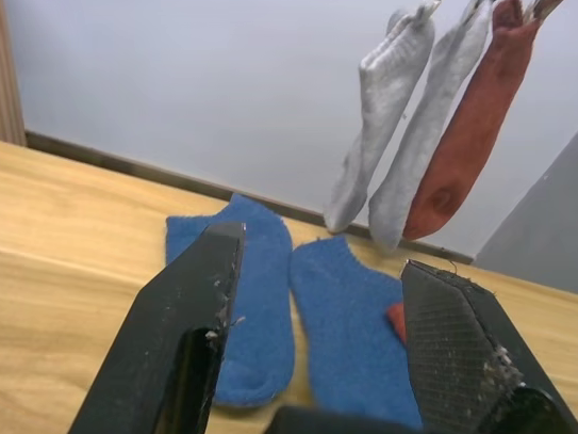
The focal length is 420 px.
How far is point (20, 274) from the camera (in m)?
0.31
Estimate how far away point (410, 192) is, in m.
0.30
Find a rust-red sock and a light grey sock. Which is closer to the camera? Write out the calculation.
Rust-red sock: at (468, 140), depth ≈ 29.2 cm
Light grey sock: at (457, 53), depth ≈ 25.5 cm
Compare the depths: 25.5 < 29.2
Closer to the camera: light grey sock
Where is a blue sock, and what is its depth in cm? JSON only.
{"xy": [258, 366], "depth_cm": 25.2}
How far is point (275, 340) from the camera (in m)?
0.27
